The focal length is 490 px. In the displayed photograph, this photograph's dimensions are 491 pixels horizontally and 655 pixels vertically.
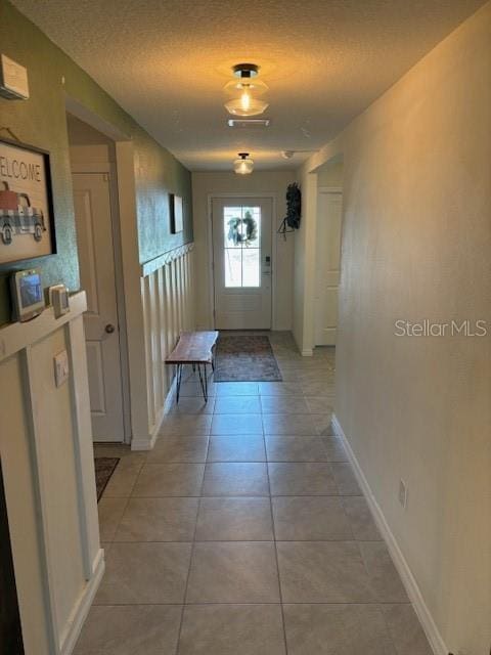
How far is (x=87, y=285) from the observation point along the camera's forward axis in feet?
11.1

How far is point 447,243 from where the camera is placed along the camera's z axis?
67.3 inches

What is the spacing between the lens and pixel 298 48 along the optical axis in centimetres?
172

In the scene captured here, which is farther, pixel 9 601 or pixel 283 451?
pixel 283 451

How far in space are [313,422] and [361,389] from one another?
1.04 metres

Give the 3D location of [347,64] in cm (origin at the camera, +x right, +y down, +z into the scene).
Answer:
(41, -104, 194)

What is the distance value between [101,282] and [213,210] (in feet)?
11.9

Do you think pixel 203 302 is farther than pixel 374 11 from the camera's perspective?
Yes

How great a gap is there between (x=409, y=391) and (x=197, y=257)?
5.05 metres

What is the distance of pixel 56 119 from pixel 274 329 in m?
5.53

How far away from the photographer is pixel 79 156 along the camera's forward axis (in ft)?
10.4

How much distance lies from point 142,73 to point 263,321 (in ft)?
17.3

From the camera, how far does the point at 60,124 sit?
5.92 feet

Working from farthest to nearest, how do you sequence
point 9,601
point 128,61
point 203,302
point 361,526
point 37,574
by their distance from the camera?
point 203,302, point 361,526, point 128,61, point 37,574, point 9,601

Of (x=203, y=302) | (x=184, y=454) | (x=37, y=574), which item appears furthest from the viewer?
(x=203, y=302)

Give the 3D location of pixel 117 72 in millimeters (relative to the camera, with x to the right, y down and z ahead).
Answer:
(-526, -1046, 1996)

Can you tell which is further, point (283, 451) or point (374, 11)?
point (283, 451)

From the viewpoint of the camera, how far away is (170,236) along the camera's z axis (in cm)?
462

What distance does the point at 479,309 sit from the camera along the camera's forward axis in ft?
4.89

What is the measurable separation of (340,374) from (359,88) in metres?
2.01

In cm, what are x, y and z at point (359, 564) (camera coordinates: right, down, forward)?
(54, 113, 231)

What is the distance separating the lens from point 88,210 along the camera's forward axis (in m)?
3.24

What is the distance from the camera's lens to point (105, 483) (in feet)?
10.1
